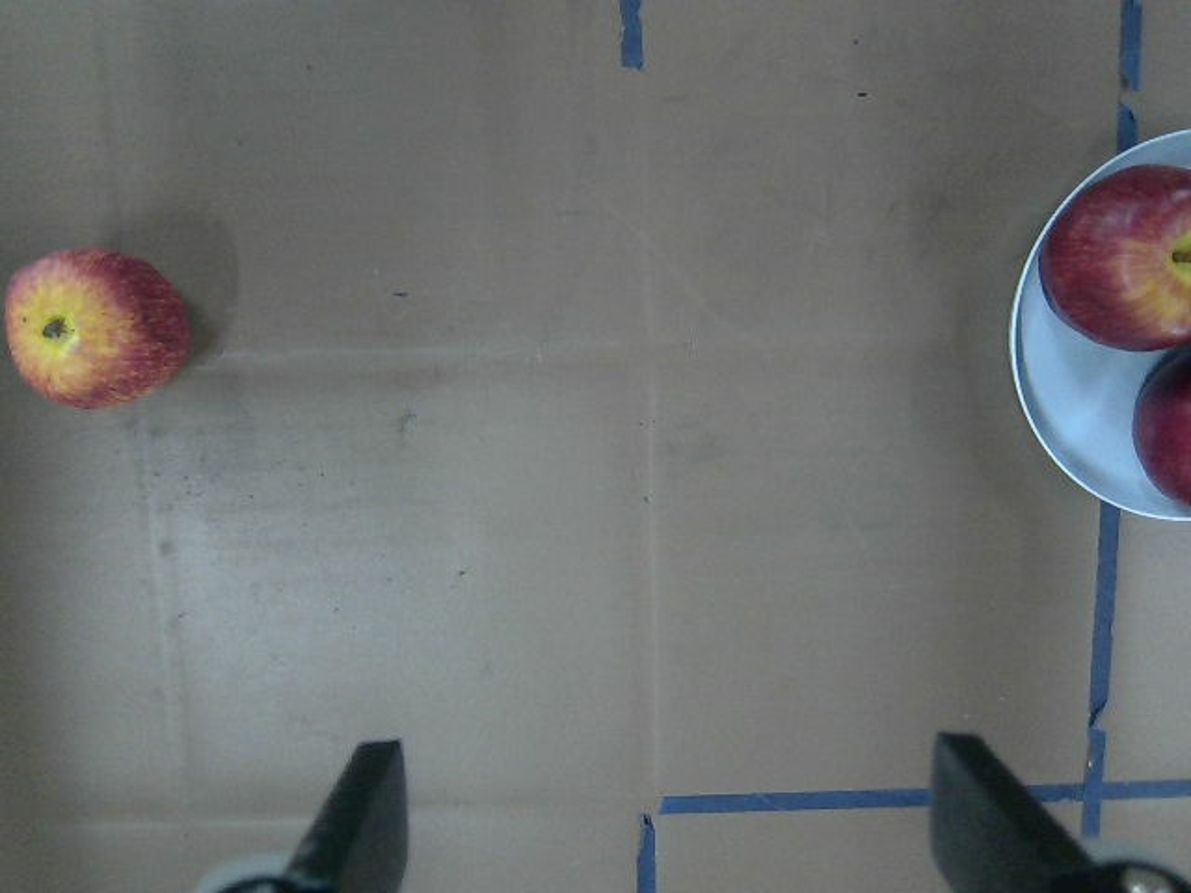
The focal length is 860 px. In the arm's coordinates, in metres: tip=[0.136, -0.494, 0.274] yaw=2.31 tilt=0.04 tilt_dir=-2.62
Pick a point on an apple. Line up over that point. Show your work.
Apple: at (97, 326)
Where the gripper would land: (624, 528)
Gap right in the picture ~ -0.218 m
Gap up in the picture ~ 0.100 m
Picture right, in the arm's axes = (cos(yaw), sin(yaw)) = (cos(2.31), sin(2.31)) = (-0.674, 0.739)
Picture up, in the arm's axes = (-sin(yaw), cos(yaw)) = (-0.739, -0.674)
Move = gap right * picture right + gap up * picture up = -0.218 * (-0.674, 0.739) + 0.100 * (-0.739, -0.674) = (0.073, -0.229) m
New position = tip + move = (0.136, -0.494) + (0.073, -0.229) = (0.209, -0.723) m
Distance to move = sqrt(0.073**2 + (-0.229)**2) = 0.240 m
Lined up before the move (within 0.02 m)? 0.240 >= 0.02, so no
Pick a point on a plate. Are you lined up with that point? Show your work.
Plate: at (1076, 382)
Where the gripper would land: (624, 528)
Gap right in the picture ~ 0.220 m
Gap up in the picture ~ 0.068 m
Picture right, in the arm's axes = (cos(yaw), sin(yaw)) = (cos(2.31), sin(2.31)) = (-0.674, 0.739)
Picture up, in the arm's axes = (-sin(yaw), cos(yaw)) = (-0.739, -0.674)
Move = gap right * picture right + gap up * picture up = 0.220 * (-0.674, 0.739) + 0.068 * (-0.739, -0.674) = (-0.199, 0.117) m
New position = tip + move = (0.136, -0.494) + (-0.199, 0.117) = (-0.063, -0.377) m
Distance to move = sqrt((-0.199)**2 + 0.117**2) = 0.231 m
Lined up (within 0.02 m)? 0.231 >= 0.02, so no
